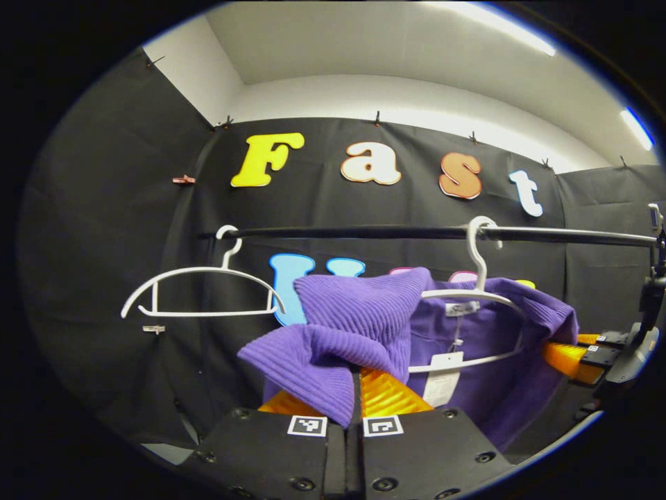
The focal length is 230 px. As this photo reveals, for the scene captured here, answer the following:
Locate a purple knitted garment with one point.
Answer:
(457, 333)

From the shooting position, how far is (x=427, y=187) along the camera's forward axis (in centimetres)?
78.8

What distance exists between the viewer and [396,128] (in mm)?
878

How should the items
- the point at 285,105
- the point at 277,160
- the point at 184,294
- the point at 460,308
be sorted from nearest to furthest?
the point at 460,308
the point at 184,294
the point at 277,160
the point at 285,105

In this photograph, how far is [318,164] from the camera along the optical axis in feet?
2.806

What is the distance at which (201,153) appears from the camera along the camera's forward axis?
37.08 inches

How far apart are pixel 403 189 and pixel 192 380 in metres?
1.236

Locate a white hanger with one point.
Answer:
[478, 295]

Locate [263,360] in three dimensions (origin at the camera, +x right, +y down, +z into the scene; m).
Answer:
(-0.031, 0.055, 0.084)

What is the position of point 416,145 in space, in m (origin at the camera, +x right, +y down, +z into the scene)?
(0.367, -0.534, 0.841)

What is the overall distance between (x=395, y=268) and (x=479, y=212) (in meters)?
0.441

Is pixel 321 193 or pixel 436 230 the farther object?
pixel 321 193

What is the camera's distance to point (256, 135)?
3.115 feet

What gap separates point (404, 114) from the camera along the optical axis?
3.095ft

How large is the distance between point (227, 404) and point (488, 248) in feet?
3.944

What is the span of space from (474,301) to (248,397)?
80.3cm

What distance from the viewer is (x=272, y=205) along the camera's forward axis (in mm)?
811

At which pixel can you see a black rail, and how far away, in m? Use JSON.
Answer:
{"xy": [388, 232], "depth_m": 0.247}

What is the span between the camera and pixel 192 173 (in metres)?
0.901
